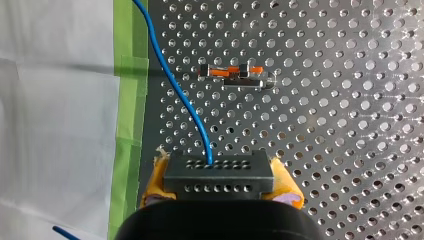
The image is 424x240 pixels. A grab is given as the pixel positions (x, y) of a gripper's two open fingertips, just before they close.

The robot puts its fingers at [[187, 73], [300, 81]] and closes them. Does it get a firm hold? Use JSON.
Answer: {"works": true}

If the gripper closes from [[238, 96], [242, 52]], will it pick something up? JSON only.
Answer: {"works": true}

